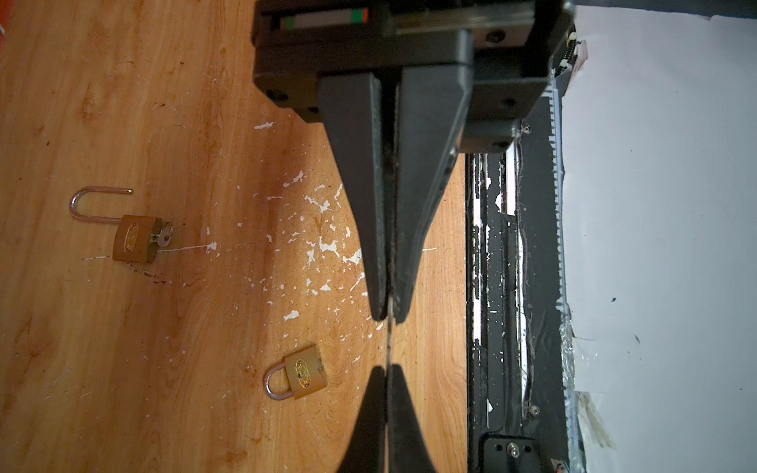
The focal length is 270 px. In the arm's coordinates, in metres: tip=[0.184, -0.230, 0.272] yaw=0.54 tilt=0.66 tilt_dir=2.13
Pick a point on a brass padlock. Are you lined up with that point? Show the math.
Brass padlock: pixel (303, 365)
Spot straight below the gripper: (385, 309)
Offset right in the image ≈ -0.100 m
Offset up in the image ≈ -0.060 m
Image right, in the arm's axes = (cos(yaw), sin(yaw)) = (cos(0.54), sin(0.54)) = (0.858, 0.514)
Image up, in the arm's axes = (-sin(yaw), cos(yaw)) = (-0.514, 0.858)
Move = offset right × image right + offset up × image up = -0.100 × (0.858, 0.514) + (-0.060) × (-0.514, 0.858) = (-0.055, -0.103) m
New position = tip + move = (0.184, -0.230) + (-0.055, -0.103) = (0.129, -0.333) m
Length of the move = √((-0.055)² + (-0.103)²) = 0.117 m
Lined up (within 0.02 m)? 0.117 ≥ 0.02, so no
